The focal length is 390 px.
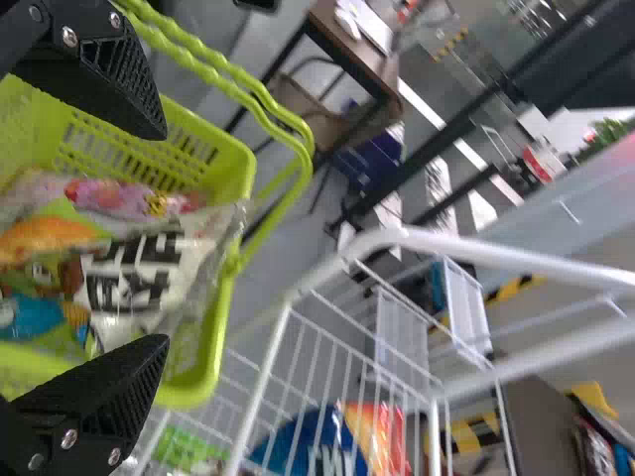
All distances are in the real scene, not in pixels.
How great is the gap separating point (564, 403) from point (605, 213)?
37.17 inches

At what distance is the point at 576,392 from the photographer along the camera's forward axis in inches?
54.37

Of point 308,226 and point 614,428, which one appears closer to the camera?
point 614,428

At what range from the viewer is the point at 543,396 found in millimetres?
1144

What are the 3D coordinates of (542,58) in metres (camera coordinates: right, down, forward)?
(0.867, -0.702, 1.524)

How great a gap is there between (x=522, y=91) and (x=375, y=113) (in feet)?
2.533

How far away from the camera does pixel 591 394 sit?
1343 millimetres

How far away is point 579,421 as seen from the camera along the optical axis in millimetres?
1142

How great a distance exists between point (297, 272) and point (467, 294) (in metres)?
0.815

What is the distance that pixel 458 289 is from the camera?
179.5 cm

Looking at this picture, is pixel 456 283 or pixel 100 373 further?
pixel 456 283

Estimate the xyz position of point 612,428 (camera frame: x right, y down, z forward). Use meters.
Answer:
(0.892, 0.595, 1.190)

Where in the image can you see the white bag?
[139,279]

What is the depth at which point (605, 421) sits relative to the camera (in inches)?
48.09

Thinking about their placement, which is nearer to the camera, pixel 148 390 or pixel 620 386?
pixel 148 390

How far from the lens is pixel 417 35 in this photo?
136.5cm

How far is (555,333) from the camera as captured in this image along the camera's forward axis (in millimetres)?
1523

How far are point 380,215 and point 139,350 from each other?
2674 millimetres
